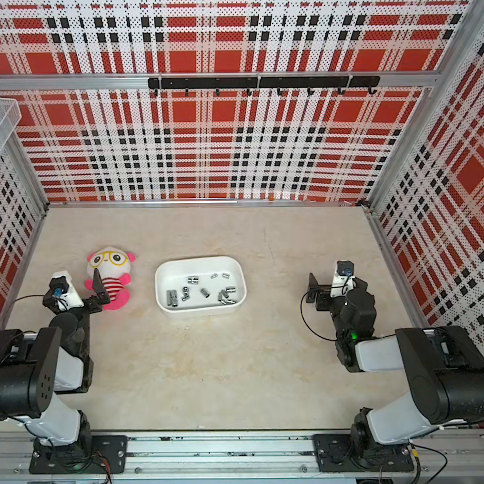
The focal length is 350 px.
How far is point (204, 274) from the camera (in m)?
1.05
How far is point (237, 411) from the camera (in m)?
0.81
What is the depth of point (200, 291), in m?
1.00
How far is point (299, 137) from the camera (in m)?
1.10
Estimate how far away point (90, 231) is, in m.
1.17
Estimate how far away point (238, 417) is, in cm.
80.0
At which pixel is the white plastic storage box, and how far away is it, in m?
(183, 284), 1.017 m
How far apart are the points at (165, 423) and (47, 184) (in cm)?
86.6
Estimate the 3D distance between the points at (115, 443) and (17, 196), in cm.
80.4
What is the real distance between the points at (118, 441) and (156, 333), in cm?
26.1
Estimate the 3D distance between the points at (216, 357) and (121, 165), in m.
0.69
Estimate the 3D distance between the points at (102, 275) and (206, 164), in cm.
50.2
